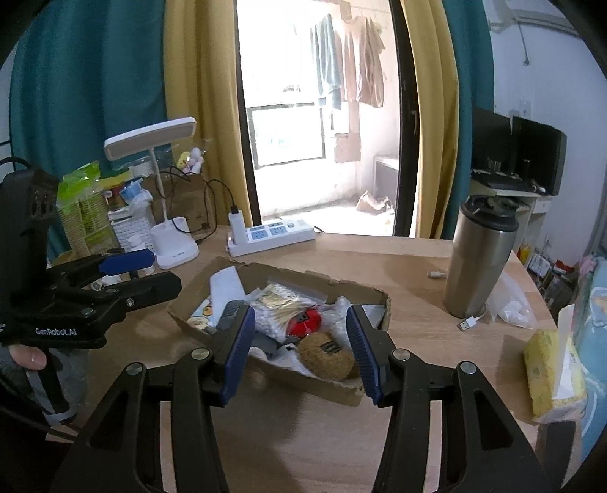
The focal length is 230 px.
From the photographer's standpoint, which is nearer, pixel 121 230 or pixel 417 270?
pixel 417 270

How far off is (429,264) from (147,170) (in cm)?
77.3

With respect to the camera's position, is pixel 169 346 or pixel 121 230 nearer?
pixel 169 346

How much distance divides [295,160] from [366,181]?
0.839 m

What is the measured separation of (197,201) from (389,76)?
4.782ft

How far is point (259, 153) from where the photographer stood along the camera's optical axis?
2184mm

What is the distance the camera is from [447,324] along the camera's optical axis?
0.273 m

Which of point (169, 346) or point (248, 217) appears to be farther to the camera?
point (248, 217)

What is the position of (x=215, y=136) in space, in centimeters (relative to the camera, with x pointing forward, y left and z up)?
(55.8, 23.0, 30.4)

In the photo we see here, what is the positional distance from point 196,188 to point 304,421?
0.525m

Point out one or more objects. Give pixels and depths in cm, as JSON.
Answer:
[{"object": "brown knitted toy", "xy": [329, 357], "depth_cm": 21.1}, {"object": "red plush ball", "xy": [305, 321], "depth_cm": 27.8}]

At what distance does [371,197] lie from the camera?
7.913ft

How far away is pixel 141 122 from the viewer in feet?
1.704

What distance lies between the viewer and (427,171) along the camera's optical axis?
2.566 feet

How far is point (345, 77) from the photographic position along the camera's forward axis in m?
1.312

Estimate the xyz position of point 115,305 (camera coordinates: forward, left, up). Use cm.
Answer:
(9.8, 10.3, -3.2)

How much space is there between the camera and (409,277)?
14.60 inches

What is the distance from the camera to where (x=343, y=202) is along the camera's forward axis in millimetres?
2588
